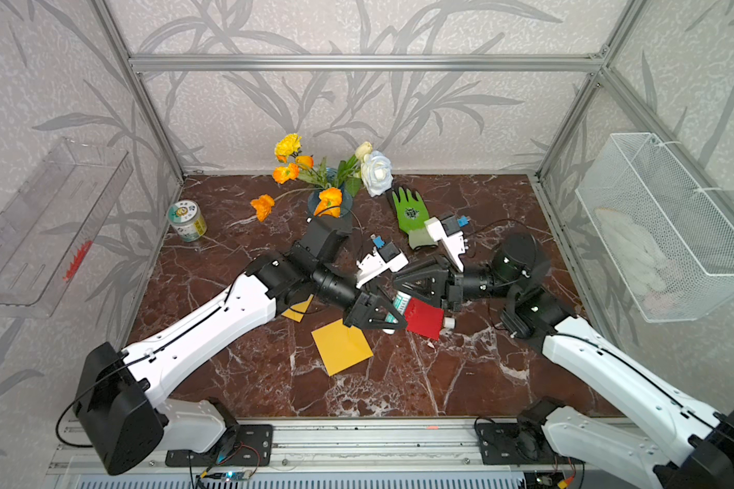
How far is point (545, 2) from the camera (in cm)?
87.7
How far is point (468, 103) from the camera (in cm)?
108.7
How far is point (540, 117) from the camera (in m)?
1.119
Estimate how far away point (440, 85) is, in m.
1.044
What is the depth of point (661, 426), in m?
0.429
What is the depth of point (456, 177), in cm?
123.1
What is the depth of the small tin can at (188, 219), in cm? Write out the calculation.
Real size ≈ 11.9 cm
Opposite edges: (175, 201), (200, 237)
Apparent size = √((200 − 175)² + (237 − 201)²) = 44 px
Focal length ≈ 380 px
Depth = focal length × real size ÷ apparent size = 380 × 11.9 ÷ 44 = 102.8 cm
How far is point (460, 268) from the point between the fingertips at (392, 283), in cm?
11.1
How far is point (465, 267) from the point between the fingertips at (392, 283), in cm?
11.9
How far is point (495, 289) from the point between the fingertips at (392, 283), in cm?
16.1
